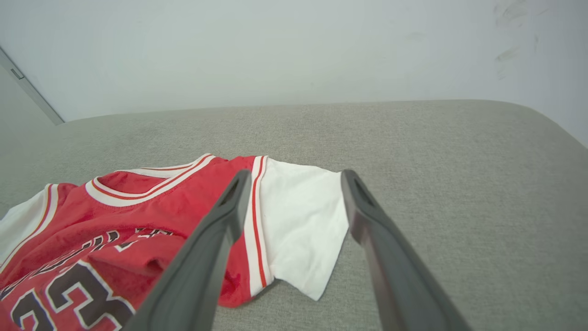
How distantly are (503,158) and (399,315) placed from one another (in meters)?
0.320

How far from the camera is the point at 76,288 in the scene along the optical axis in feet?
0.499

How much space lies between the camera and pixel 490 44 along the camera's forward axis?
0.463 meters

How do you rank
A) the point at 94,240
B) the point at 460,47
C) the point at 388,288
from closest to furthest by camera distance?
the point at 388,288 < the point at 94,240 < the point at 460,47

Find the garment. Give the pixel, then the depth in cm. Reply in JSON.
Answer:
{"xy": [138, 216], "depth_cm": 22.2}

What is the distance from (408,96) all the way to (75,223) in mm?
669

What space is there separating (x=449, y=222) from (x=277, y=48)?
19.74 inches

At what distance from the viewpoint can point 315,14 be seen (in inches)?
18.98

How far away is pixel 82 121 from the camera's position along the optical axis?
0.537 m

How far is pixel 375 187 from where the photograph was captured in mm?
251

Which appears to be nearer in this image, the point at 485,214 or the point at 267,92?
the point at 485,214

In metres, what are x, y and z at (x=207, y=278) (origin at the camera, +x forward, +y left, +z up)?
(0.062, 0.024, -0.033)

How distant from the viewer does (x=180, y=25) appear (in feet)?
1.755

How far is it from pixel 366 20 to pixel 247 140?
0.376m

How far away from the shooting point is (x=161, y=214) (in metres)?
0.221

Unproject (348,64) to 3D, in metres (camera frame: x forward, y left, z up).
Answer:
(0.537, -0.134, 0.236)

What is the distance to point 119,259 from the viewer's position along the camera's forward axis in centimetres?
15.6

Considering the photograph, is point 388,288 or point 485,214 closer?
point 388,288
